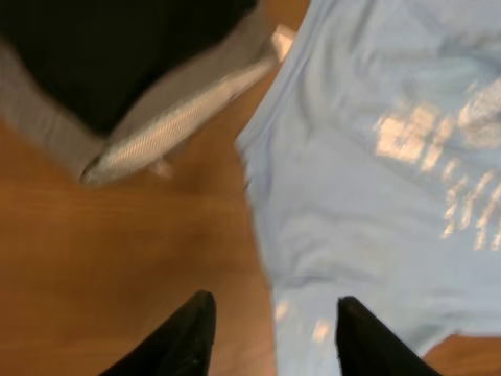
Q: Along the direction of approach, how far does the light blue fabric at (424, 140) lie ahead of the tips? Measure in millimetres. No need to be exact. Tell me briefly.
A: About 310 millimetres along the axis.
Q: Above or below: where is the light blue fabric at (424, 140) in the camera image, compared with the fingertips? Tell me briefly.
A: The light blue fabric at (424, 140) appears above the fingertips in the camera image.
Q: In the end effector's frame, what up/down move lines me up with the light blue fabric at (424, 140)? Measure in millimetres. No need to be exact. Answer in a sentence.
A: The gripper should go 51 millimetres down.
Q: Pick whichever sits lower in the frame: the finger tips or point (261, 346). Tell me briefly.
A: In the frame, point (261, 346) appears lower than the finger tips.
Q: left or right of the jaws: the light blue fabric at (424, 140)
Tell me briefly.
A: Right for the light blue fabric at (424, 140).
